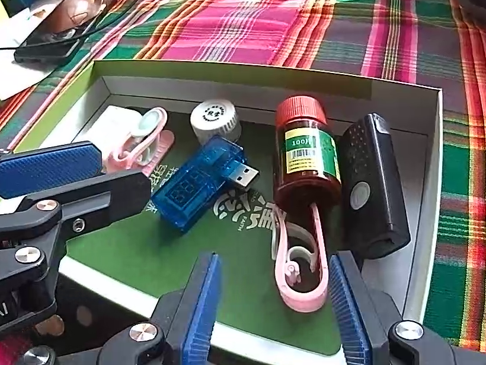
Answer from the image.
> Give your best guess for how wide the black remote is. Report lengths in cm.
2.7 cm
